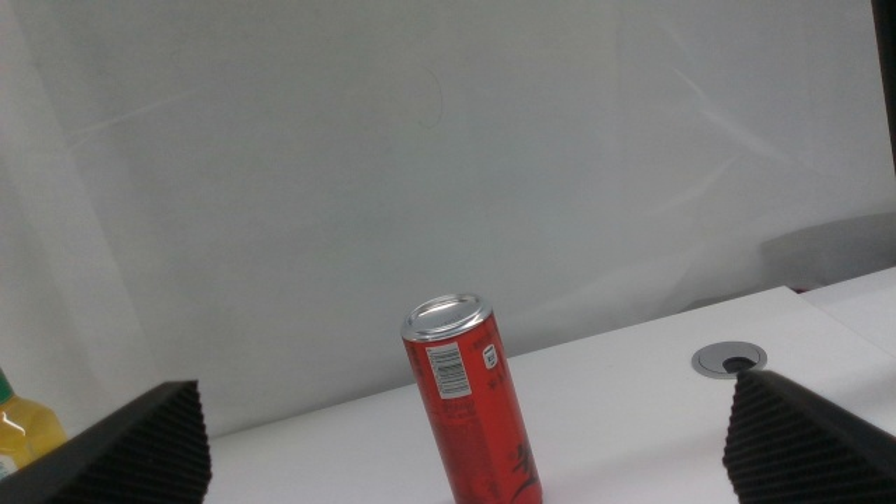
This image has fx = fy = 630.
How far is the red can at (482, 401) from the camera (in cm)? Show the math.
Real span: about 5.1 cm
Endpoints: (429, 418), (515, 392)
Span in the image = sqrt((515 - 429)^2 + (418 - 392)^2) = 90 px
Distance from the camera = focal length * real span / span in the image = 630 * 5.1 / 90 = 35.7 cm
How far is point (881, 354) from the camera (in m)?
0.453
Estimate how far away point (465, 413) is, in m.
0.348
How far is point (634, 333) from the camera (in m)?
0.578
